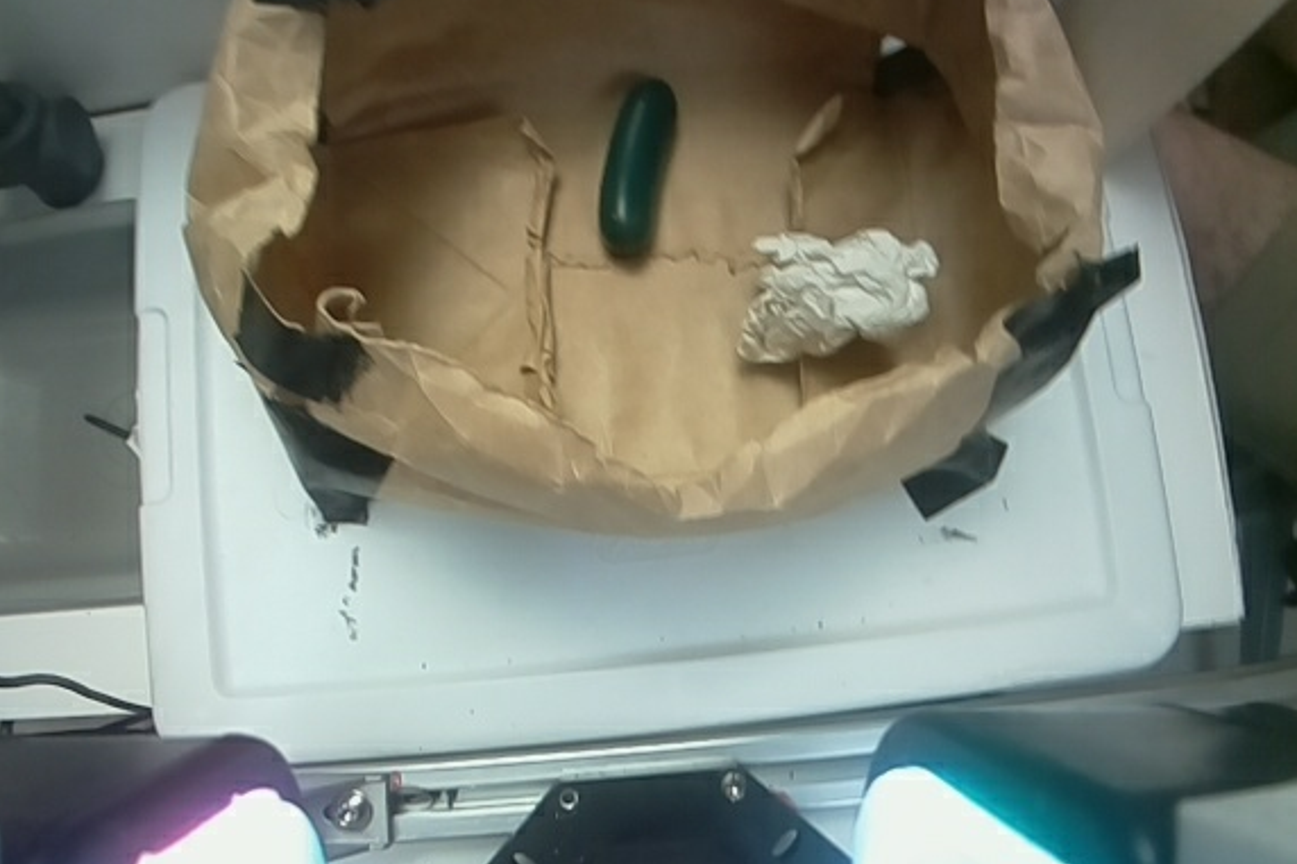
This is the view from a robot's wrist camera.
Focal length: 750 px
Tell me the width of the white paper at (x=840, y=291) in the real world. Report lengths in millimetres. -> Approximately 34 millimetres.
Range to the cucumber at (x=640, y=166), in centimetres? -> The depth is 28.5 centimetres.
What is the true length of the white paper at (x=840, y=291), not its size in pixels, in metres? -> around 0.056 metres
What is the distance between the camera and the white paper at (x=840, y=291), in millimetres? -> Depth: 244 millimetres.
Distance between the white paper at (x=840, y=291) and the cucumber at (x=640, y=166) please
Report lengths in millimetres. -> About 96 millimetres apart.
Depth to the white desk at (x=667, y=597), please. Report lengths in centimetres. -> I'd say 28.1 centimetres.
